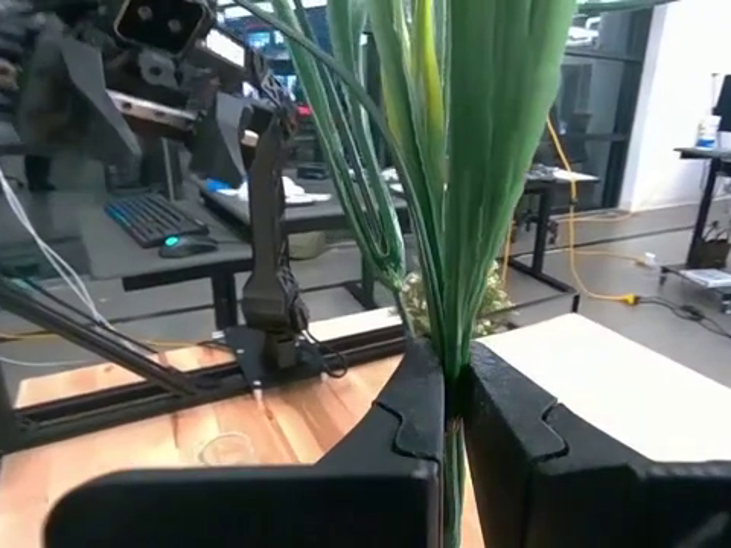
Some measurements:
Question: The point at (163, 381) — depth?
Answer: 70.2 centimeters

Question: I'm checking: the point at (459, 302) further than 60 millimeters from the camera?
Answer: yes

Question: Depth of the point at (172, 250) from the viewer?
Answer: 113.7 centimeters

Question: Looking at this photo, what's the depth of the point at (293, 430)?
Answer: 68.1 centimeters

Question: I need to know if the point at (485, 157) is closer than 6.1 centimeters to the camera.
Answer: no

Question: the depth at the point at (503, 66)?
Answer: 8.2 centimeters

